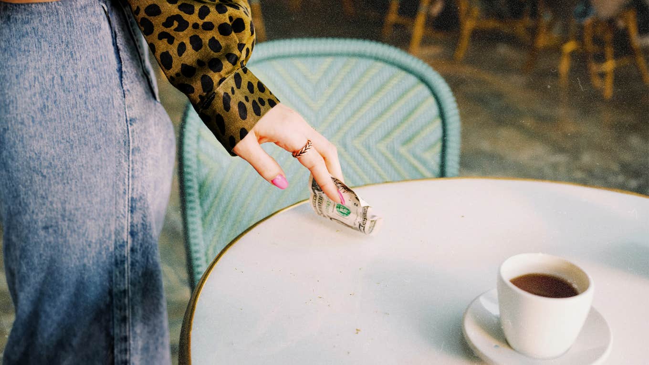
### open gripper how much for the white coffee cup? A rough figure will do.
8 cm

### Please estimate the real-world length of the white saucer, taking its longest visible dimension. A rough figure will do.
14 cm

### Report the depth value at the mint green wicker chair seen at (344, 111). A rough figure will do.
136 cm

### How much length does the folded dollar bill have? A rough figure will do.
9 cm

